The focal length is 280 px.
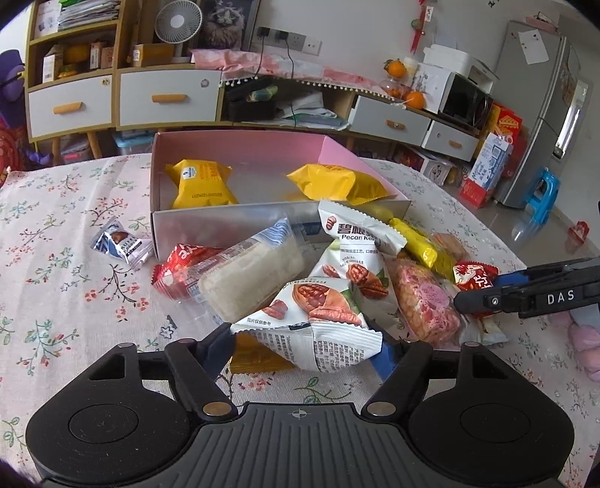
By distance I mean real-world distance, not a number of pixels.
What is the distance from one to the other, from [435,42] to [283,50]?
930mm

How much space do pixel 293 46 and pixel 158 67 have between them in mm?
650

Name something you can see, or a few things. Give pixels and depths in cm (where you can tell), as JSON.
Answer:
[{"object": "pink box", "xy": [209, 222], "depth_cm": 19.6}, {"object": "clear-wrapped white cake", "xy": [251, 274]}, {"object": "white pecan pack", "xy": [319, 319], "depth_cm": 12.7}, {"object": "small blue candy", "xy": [119, 244], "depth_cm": 18.5}]

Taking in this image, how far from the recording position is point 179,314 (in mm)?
175

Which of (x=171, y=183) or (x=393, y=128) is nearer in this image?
(x=171, y=183)

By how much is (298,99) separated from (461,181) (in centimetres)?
121.3

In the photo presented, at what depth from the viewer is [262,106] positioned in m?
0.924

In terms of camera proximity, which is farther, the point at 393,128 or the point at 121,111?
the point at 393,128

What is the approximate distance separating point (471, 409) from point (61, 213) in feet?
1.160

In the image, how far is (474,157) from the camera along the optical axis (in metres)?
1.422

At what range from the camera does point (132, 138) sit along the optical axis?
853mm

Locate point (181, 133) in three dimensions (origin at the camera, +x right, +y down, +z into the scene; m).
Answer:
(-0.150, -0.159, 0.306)

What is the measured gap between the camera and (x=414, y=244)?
0.807ft

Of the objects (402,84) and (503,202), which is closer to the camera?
(402,84)

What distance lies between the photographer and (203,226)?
19.6 cm

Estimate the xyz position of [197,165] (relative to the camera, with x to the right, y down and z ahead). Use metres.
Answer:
(-0.095, -0.087, 0.237)

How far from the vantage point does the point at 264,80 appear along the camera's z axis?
2.801 ft

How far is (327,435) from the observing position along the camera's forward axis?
5.2 centimetres
